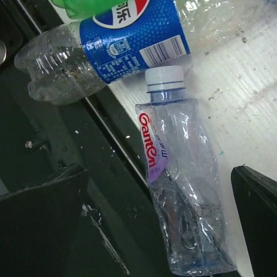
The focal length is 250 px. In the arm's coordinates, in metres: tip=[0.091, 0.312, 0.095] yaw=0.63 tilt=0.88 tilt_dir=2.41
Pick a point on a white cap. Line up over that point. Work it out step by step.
White cap: pixel (165, 76)
Where the gripper would land: (177, 158)
Offset right in the picture ≈ -0.009 m
Offset up in the picture ≈ 0.066 m
Picture right, in the arm's axes = (cos(yaw), sin(yaw)) = (cos(0.63), sin(0.63)) = (0.808, 0.589)
Picture up, in the arm's axes = (-sin(yaw), cos(yaw)) = (-0.589, 0.808)
Move = offset right × picture right + offset up × picture up = -0.009 × (0.808, 0.589) + 0.066 × (-0.589, 0.808) = (-0.046, 0.048) m
Target = tip + move = (0.091, 0.312) + (-0.046, 0.048) = (0.045, 0.360) m
Distance to move = √((-0.046)² + 0.048²) = 0.066 m
Already lined up (within 0.02 m)? 0.066 ≥ 0.02, so no
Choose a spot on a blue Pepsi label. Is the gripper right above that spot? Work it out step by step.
Blue Pepsi label: pixel (134, 34)
Where the gripper would land: (177, 158)
Offset right in the picture ≈ -0.028 m
Offset up in the picture ≈ 0.094 m
Picture right, in the arm's axes = (cos(yaw), sin(yaw)) = (cos(0.63), sin(0.63)) = (0.808, 0.589)
Picture up, in the arm's axes = (-sin(yaw), cos(yaw)) = (-0.589, 0.808)
Move = offset right × picture right + offset up × picture up = -0.028 × (0.808, 0.589) + 0.094 × (-0.589, 0.808) = (-0.078, 0.059) m
Target = tip + move = (0.091, 0.312) + (-0.078, 0.059) = (0.013, 0.371) m
Distance to move = √((-0.078)² + 0.059²) = 0.098 m
Lined up (within 0.02 m)? 0.098 ≥ 0.02, so no
